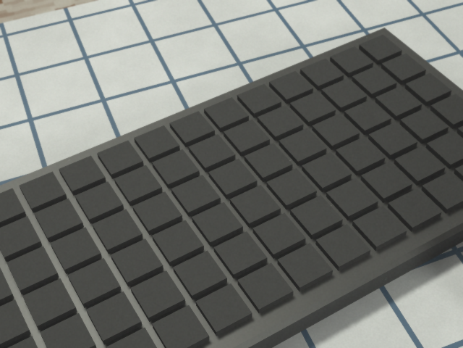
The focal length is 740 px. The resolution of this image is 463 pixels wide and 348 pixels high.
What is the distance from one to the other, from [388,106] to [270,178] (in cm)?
7.4

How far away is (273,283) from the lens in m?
0.294

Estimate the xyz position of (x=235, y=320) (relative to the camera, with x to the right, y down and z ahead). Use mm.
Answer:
(2, 56, 283)

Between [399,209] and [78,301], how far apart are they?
0.139 m

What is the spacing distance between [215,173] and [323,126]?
0.059m

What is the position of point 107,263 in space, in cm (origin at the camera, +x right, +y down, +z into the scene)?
(-5.1, 3.7, 30.6)

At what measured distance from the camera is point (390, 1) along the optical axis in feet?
1.479

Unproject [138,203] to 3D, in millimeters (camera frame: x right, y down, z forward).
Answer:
(-41, 13, 328)

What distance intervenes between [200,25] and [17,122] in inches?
4.85

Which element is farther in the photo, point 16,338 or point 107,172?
point 107,172

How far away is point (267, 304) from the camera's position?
0.287 meters

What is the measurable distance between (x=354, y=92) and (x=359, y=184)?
0.062 meters

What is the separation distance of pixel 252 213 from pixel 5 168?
129 mm

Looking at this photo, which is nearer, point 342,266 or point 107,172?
point 342,266

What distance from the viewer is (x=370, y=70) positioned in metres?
0.381

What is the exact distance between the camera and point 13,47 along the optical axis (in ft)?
1.407

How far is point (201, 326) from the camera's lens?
0.281 metres

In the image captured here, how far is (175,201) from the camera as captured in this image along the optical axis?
328 mm

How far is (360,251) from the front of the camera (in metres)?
0.304

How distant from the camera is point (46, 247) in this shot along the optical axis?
312 millimetres

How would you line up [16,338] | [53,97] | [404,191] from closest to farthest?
[16,338]
[404,191]
[53,97]

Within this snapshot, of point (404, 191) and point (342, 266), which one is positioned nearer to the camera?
point (342, 266)

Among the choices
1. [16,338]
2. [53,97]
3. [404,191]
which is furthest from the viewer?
[53,97]
